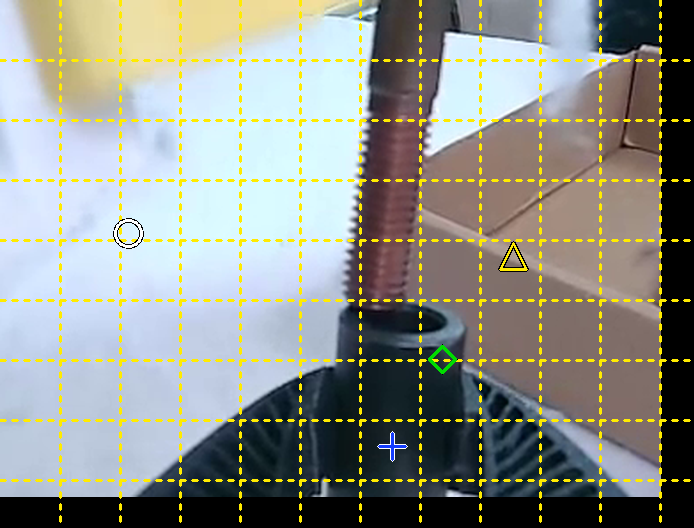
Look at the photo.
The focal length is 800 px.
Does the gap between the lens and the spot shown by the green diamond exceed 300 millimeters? No.
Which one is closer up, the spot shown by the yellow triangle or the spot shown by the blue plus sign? spot shown by the blue plus sign
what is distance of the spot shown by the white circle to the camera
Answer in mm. 305
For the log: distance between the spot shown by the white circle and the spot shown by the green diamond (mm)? 209
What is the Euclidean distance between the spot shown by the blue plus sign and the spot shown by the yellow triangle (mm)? 83
